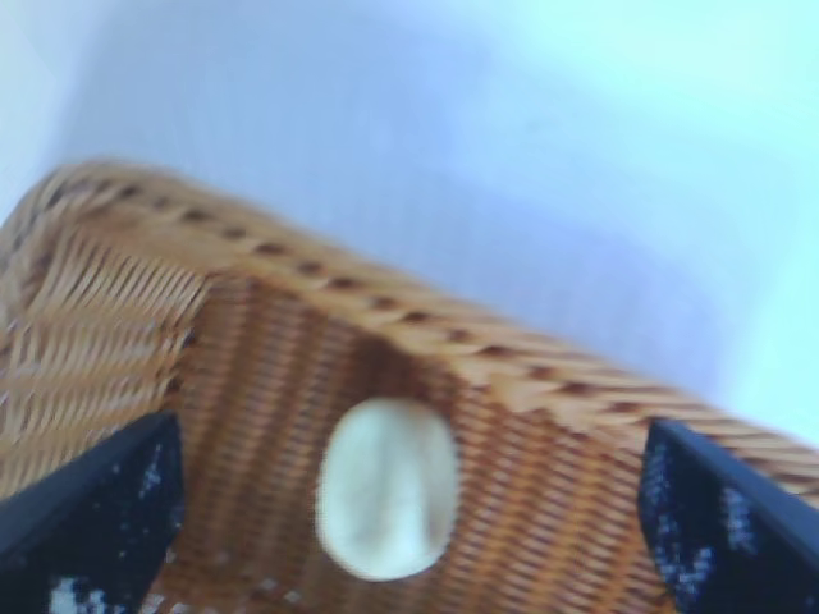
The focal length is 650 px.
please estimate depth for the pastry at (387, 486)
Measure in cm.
About 24.9 cm
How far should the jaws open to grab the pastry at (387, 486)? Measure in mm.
About 57 mm
